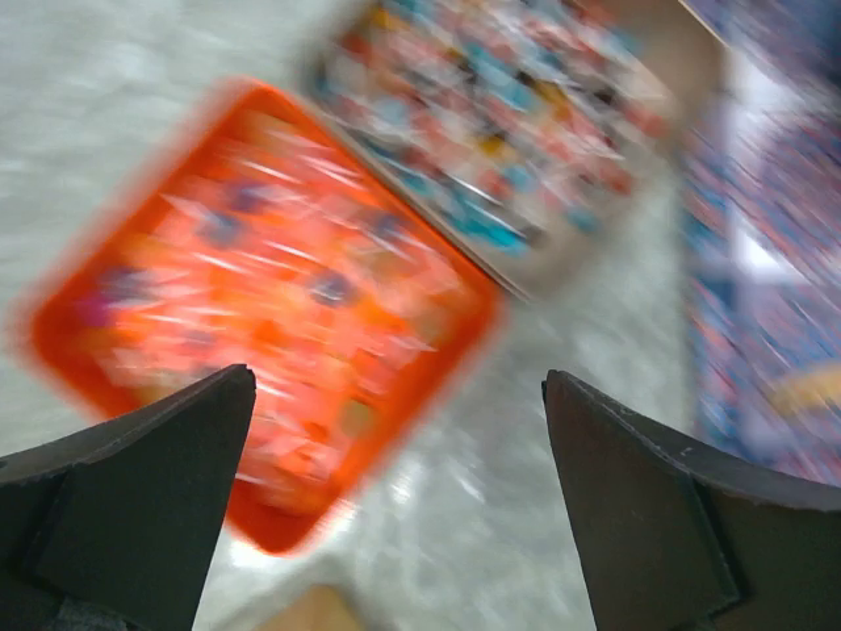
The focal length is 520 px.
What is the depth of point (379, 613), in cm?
32.2
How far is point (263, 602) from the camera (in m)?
0.32
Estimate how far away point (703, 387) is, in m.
0.34
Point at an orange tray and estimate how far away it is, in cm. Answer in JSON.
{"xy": [68, 342], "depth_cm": 27.8}
